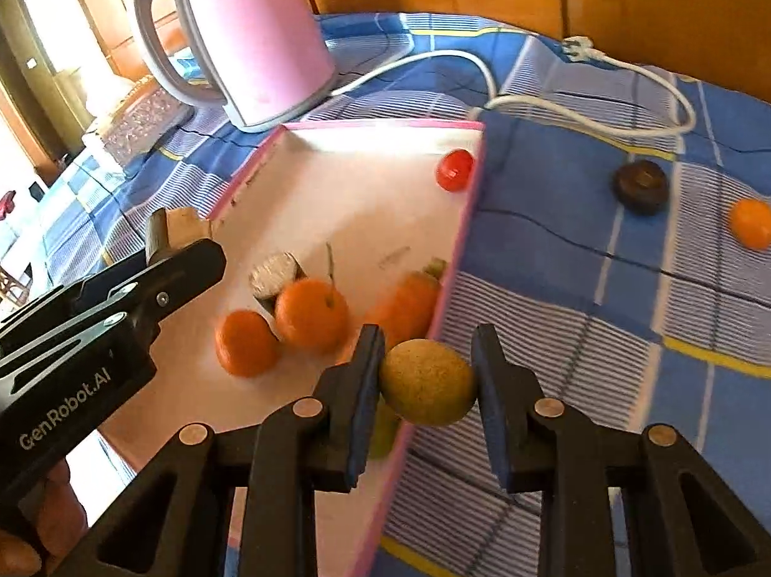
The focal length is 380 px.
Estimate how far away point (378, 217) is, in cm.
26.2
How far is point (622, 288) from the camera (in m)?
0.198
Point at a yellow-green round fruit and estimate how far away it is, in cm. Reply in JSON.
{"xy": [430, 388], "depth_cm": 9.6}
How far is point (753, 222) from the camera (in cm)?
18.2
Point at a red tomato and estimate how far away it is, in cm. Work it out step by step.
Location: (455, 169)
Opposite edges: (448, 192), (460, 149)
Apparent size = √((460 - 448)² + (192 - 149)²) = 45 px
Actual size ≈ 3.0 cm
Depth = focal length × actual size / apparent size = 380 × 3.0 / 45 = 25.3 cm
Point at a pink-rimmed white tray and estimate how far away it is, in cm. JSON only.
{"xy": [372, 195], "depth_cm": 27.7}
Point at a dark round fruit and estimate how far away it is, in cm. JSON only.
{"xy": [641, 185], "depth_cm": 22.2}
